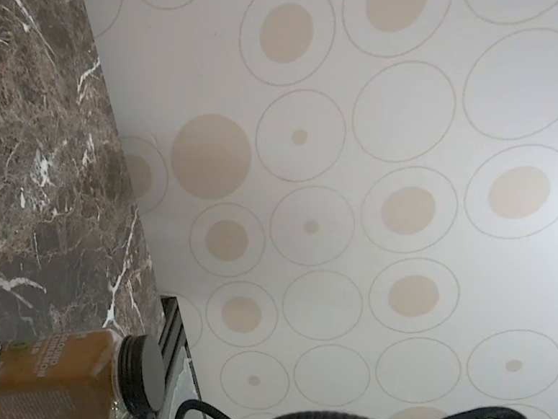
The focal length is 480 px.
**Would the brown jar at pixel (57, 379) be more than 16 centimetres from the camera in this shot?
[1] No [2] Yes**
2

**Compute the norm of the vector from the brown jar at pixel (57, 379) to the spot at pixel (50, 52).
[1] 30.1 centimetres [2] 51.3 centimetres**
1

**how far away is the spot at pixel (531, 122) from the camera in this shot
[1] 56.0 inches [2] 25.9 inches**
2

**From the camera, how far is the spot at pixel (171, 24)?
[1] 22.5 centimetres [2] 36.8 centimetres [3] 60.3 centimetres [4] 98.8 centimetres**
3

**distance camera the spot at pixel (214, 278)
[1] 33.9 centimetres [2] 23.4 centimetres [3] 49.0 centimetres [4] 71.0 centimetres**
4

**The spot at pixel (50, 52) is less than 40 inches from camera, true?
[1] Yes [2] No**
1

